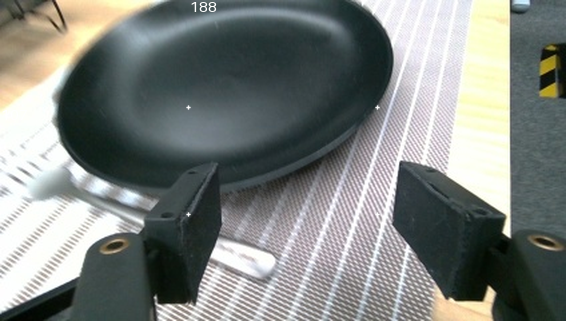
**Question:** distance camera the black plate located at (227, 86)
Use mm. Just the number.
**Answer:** 207

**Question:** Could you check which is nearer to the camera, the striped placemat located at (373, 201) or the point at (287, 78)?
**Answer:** striped placemat located at (373, 201)

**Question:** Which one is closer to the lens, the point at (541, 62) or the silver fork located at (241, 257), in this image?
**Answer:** silver fork located at (241, 257)

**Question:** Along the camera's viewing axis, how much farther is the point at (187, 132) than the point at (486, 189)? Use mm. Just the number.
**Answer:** 33

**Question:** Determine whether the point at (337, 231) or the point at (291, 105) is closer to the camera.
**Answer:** point at (337, 231)

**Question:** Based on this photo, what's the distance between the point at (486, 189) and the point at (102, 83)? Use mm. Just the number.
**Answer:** 250

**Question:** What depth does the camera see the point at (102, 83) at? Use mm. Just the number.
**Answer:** 202

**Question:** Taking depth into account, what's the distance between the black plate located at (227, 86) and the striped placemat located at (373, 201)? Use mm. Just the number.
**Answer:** 127

